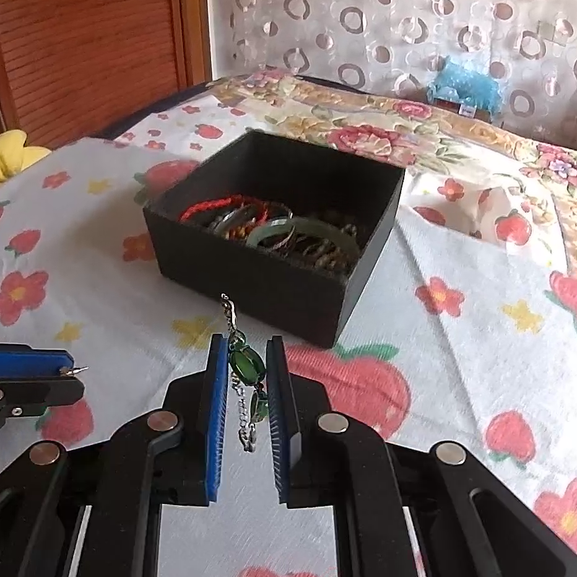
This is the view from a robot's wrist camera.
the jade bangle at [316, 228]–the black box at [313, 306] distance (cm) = 7.3
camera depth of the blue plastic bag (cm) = 155.2
